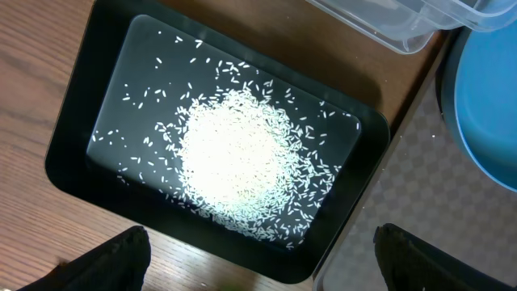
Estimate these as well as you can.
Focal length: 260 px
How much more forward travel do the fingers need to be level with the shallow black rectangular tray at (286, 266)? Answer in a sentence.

The forward offset of the shallow black rectangular tray from the gripper's fingertips along the gripper's pointing direction is 12.2 cm.

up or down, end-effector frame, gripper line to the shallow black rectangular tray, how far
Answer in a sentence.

Aligning the fingers with the shallow black rectangular tray, as seen in the wrist camera, takes a vertical move of 16.4 cm down.

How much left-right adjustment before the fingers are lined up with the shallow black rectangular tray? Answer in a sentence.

The side offset from the fingertips to the shallow black rectangular tray works out to 2.8 cm to the right.

